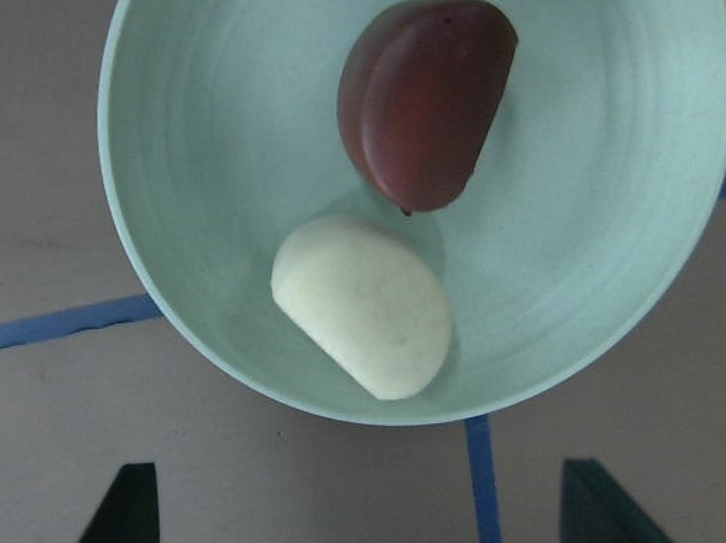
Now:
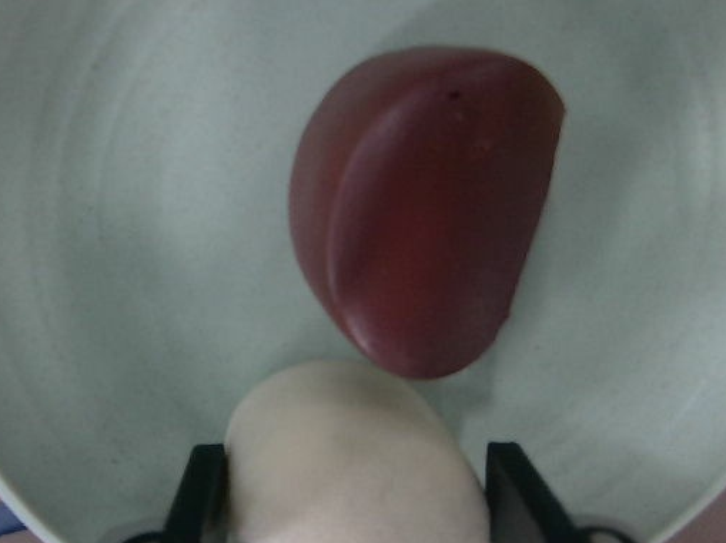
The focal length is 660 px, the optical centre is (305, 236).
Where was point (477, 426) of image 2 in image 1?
[454, 283]
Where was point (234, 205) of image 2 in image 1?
[300, 99]
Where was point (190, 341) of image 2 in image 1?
[260, 193]
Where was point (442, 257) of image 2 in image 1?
[433, 124]
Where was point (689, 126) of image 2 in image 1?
[618, 73]
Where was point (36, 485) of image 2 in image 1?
[155, 268]
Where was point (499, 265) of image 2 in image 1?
[470, 135]
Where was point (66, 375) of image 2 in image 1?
[178, 202]
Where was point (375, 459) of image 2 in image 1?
[380, 265]
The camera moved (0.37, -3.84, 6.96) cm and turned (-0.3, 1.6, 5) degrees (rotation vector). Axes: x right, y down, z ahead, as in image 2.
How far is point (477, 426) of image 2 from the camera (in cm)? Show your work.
In image 1: (454, 283)
Lens distortion: small
Without the rotation = (454, 283) rotated by (0.3, -1.6, -5) degrees = (438, 267)
Shift in y = 267 - 426 = -159 px
Pixels from centre = 267 - 236 = 31 px
Depth = (focal length × move down - pixels from centre × move ahead) / shift = (660 × (-3.84) - 31 × 6.96) / (-159) = (-2534.4 - 215.76) / (-159) = -2750.16 / (-159) = 17.3 cm
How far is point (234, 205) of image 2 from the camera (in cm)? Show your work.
In image 1: (300, 99)
Lens distortion: small
Without the rotation = (300, 99) rotated by (0.3, -1.6, -5) degrees = (269, 97)
Shift in y = 97 - 205 = -108 px
Pixels from centre = 97 - 236 = -139 px
Depth = (focal length × move down - pixels from centre × move ahead) / shift = (660 × (-3.84) - (-139) × 6.96) / (-108) = (-2534.4 - (-967.44)) / (-108) = -1566.96 / (-108) = 14.5 cm
